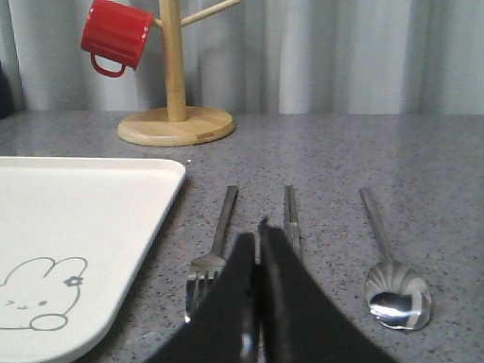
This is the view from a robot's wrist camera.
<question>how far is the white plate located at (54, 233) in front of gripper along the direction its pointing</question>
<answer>20.8 centimetres.</answer>
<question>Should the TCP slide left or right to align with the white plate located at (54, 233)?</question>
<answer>Left, I think.</answer>
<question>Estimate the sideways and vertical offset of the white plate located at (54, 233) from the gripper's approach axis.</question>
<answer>Go 15.5 centimetres to the left and 12.2 centimetres down.</answer>
